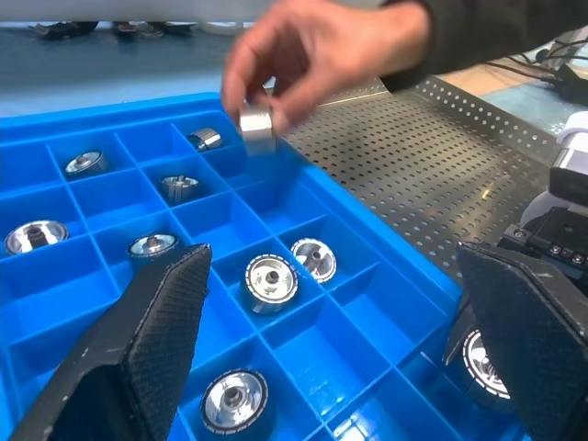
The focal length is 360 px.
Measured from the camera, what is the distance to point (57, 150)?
0.284 m

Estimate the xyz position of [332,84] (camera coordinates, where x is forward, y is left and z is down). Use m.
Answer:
(0.226, -0.023, -0.085)

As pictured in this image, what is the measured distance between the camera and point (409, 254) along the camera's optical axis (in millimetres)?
237

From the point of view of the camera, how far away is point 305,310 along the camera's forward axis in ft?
0.715

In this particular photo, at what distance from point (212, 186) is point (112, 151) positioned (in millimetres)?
95

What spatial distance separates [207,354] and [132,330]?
16.1 centimetres

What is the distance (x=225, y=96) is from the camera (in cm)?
24.4

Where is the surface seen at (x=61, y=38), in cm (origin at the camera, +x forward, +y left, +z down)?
(53.3, 35.2, -27.2)

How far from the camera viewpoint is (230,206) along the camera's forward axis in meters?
0.286

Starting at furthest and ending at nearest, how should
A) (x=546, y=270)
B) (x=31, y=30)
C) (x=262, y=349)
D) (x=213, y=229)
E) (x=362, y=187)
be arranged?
(x=31, y=30), (x=362, y=187), (x=213, y=229), (x=262, y=349), (x=546, y=270)

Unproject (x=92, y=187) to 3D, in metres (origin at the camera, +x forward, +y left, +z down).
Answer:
(0.265, 0.151, -0.024)

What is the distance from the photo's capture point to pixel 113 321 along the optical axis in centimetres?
6.7

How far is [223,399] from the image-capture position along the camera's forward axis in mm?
176

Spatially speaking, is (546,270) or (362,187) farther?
(362,187)

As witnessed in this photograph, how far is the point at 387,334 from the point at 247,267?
10.5cm

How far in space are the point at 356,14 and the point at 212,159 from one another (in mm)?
165

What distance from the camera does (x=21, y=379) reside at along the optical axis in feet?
0.507

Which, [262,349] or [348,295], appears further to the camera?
[348,295]

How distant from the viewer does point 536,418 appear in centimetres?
7.1

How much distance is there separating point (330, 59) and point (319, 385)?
7.74 inches

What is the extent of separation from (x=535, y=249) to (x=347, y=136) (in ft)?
1.024

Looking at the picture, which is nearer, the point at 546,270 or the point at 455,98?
the point at 546,270

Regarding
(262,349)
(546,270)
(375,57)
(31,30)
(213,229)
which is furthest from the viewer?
(31,30)
